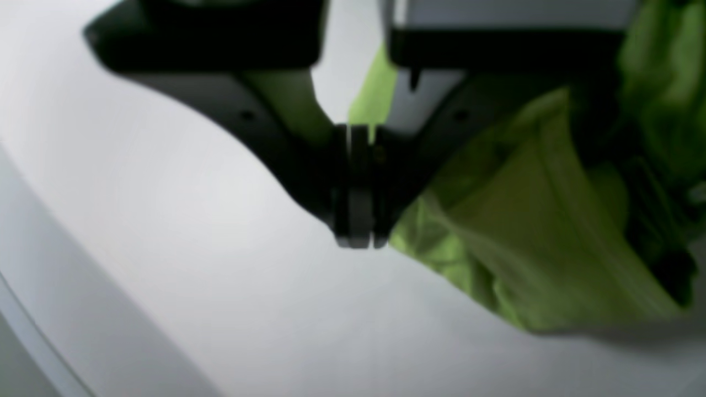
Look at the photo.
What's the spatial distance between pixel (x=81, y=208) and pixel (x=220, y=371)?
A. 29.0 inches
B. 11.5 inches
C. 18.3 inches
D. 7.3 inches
D
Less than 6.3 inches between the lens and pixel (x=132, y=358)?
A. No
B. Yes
A
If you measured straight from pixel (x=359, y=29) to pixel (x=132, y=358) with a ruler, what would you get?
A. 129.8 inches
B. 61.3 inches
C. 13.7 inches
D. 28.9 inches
C
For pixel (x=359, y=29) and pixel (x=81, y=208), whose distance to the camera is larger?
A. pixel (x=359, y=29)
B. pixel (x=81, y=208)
B
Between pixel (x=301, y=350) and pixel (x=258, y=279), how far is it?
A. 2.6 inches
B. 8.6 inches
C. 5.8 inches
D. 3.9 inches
A
